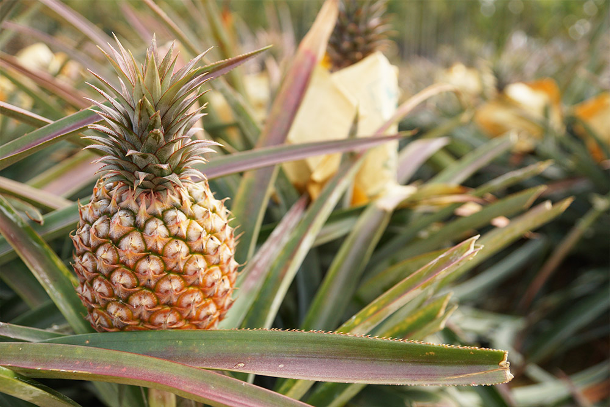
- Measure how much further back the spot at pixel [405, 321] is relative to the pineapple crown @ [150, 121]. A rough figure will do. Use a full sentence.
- With the pineapple crown @ [150, 121] set to zero depth, the spot at pixel [405, 321] sits at 156 mm.
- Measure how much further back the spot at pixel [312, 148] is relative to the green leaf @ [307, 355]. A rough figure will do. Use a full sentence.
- With the green leaf @ [307, 355] set to zero depth, the spot at pixel [312, 148] sits at 175 mm.
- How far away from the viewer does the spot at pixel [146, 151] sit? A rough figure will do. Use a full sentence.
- From the lens, the spot at pixel [146, 151] is about 498 mm away.
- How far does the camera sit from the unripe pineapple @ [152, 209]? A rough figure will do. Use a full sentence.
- The unripe pineapple @ [152, 209] sits 500 mm from the camera.
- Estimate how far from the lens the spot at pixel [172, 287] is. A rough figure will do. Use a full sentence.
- The range from the camera to the spot at pixel [172, 287] is 503 mm.
